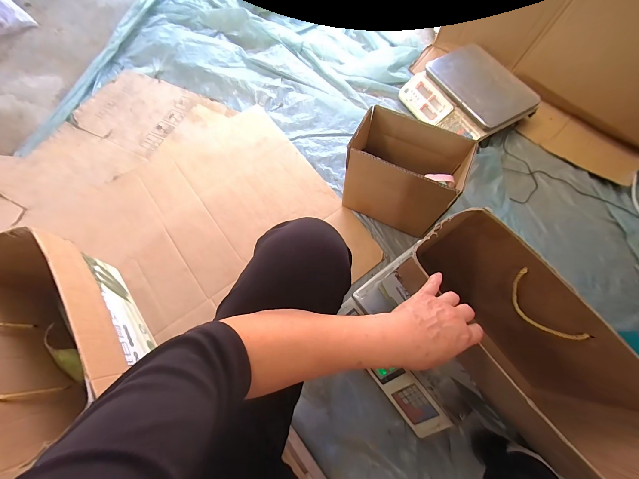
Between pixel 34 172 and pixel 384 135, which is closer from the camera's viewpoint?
pixel 384 135

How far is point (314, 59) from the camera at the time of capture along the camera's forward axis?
1.060 meters

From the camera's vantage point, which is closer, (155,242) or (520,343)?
(520,343)

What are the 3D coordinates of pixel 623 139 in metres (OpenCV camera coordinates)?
(1.000, -0.327, 0.885)

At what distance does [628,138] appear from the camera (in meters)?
0.877

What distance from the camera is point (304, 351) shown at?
0.260m

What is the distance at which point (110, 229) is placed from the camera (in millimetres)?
805

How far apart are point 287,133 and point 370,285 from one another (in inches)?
24.21

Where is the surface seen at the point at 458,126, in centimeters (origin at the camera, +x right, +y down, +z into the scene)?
(45.4, -37.1, 88.1)

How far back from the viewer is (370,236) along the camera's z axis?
2.584 feet

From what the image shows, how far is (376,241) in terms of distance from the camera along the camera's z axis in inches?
31.05

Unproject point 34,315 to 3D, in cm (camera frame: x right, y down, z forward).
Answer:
(-59.5, 15.8, 56.2)

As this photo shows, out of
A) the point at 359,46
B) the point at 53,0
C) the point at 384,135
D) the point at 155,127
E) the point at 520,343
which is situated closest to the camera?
the point at 520,343

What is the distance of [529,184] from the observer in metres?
0.891

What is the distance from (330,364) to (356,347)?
0.030 meters

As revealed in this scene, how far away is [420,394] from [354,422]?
0.170 metres

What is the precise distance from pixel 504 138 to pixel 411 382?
0.848m

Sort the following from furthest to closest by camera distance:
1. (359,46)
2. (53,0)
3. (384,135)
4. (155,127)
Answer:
(53,0) > (359,46) > (155,127) > (384,135)

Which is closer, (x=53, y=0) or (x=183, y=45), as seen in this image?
(x=183, y=45)

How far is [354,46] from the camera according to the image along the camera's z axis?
3.616 feet

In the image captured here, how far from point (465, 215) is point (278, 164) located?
0.618 metres

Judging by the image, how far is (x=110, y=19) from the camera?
1231 mm

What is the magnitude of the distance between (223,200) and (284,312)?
64.3 cm
